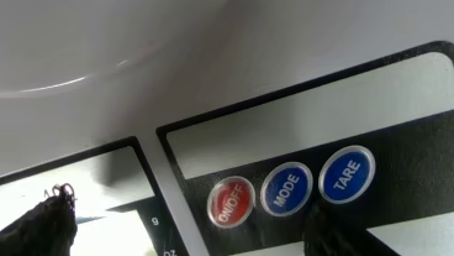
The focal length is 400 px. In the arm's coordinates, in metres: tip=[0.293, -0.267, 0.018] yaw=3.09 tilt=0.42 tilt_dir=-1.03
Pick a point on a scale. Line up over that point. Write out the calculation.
Scale: at (323, 97)
Spot straight below the gripper: (199, 209)
Gap right in the image ≈ 0.028 m
Gap up in the image ≈ 0.031 m
Image right, in the arm's axes = (cos(yaw), sin(yaw)) = (cos(3.09), sin(3.09)) = (-0.999, 0.052)
Image up, in the arm's axes = (-sin(yaw), cos(yaw)) = (-0.052, -0.999)
Move = gap right × image right + gap up × image up = 0.028 × (-0.999, 0.052) + 0.031 × (-0.052, -0.999) = (-0.030, -0.030) m
New position = tip + move = (0.293, -0.267) + (-0.030, -0.030) = (0.263, -0.297) m
Length of the move = √((-0.030)² + (-0.030)²) = 0.042 m
Lined up to begin with (within 0.02 m)? 0.042 ≥ 0.02, so no
